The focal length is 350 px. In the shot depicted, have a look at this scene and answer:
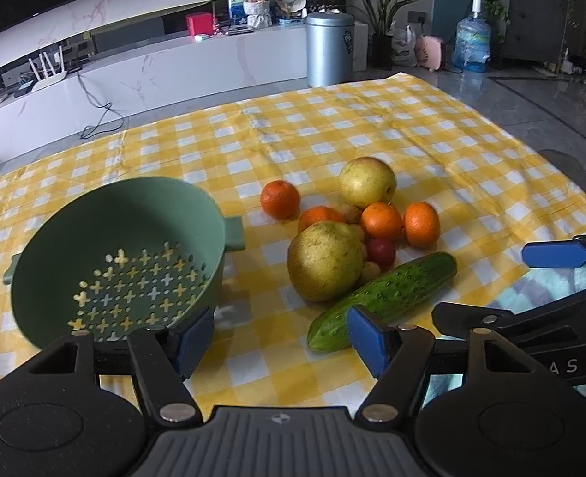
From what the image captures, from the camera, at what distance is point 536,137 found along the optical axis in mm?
1421

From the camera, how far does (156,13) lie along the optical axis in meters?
1.50

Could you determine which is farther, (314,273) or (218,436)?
(314,273)

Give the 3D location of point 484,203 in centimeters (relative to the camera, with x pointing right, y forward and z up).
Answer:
(24.9, 39.8, 4.4)

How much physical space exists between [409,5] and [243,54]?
1348mm

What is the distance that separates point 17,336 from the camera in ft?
0.87

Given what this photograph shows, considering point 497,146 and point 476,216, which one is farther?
point 497,146

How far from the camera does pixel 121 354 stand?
0.283ft

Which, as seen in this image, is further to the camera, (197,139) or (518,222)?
(197,139)

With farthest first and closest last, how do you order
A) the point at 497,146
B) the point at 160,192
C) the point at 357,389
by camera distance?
the point at 497,146 > the point at 160,192 > the point at 357,389

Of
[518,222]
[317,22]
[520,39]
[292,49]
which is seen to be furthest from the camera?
[520,39]

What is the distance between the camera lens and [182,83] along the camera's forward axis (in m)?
1.58

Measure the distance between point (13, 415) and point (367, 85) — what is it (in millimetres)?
765

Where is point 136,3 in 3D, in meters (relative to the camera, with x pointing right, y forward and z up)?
(-0.823, 1.377, 1.250)

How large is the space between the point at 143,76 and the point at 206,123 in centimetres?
123.8

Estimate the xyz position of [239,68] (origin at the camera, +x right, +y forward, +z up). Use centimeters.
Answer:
(-27.4, 164.1, 89.2)

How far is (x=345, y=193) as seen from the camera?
37.3 centimetres

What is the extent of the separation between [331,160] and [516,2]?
2.77 m

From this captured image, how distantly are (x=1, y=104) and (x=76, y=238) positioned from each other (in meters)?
1.76

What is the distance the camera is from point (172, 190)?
1.043 ft

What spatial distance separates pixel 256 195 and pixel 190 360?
32.4 cm

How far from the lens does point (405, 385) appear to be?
0.232 ft

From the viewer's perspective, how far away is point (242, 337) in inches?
11.09
